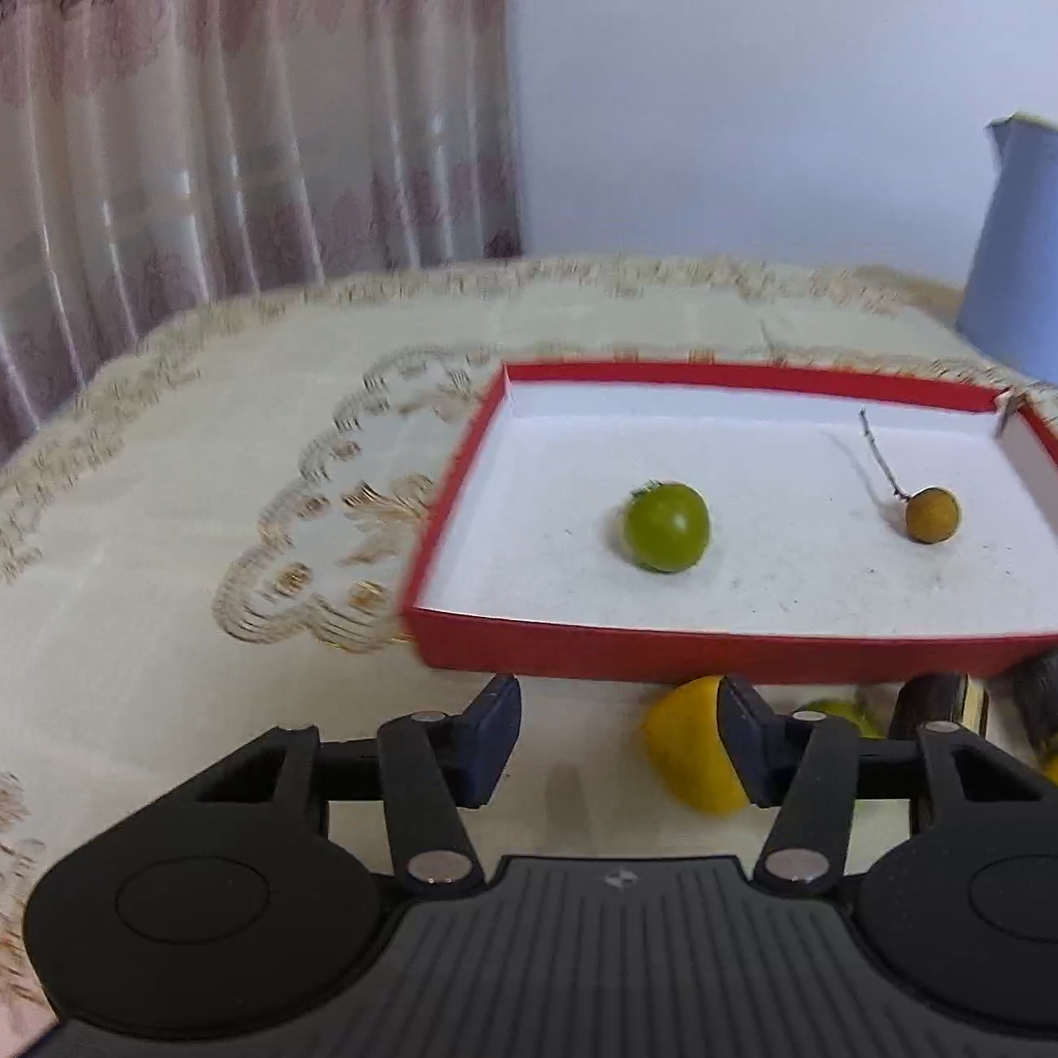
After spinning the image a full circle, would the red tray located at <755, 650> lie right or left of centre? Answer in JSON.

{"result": "right"}

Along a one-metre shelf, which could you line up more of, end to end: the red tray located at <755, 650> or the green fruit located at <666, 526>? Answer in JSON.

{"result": "the green fruit"}

